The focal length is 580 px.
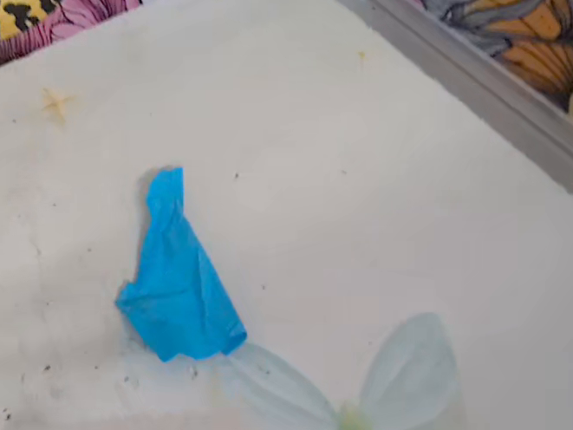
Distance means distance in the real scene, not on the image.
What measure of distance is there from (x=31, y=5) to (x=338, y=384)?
0.291m

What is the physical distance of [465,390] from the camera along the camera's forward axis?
0.934 feet

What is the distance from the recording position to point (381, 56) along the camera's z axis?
399mm

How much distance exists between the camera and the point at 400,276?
0.311 metres

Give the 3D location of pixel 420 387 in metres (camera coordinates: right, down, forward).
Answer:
(0.052, 0.070, 0.281)

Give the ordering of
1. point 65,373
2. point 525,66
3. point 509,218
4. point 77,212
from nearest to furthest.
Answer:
point 65,373
point 77,212
point 509,218
point 525,66

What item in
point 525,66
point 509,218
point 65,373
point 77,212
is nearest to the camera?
point 65,373

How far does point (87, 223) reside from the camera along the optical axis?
0.974ft

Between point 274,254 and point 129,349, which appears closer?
point 129,349

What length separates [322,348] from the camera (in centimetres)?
28.3

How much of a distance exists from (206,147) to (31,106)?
0.370 feet

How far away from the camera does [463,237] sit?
331mm

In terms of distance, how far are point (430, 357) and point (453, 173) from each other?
0.103 meters

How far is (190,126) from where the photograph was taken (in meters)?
0.347

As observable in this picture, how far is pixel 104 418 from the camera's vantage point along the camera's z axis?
0.243m

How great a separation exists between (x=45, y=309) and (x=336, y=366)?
0.136 m

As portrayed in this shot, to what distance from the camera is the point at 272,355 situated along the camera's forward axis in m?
0.276

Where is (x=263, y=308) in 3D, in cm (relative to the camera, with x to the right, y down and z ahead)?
(-1.3, 4.2, 28.8)

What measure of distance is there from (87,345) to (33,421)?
41 millimetres

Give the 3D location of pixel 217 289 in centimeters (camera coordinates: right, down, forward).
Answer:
(-3.3, 3.3, 27.5)

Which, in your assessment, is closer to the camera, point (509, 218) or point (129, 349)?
point (129, 349)

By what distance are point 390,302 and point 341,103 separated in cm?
12.2

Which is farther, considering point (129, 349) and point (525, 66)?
point (525, 66)
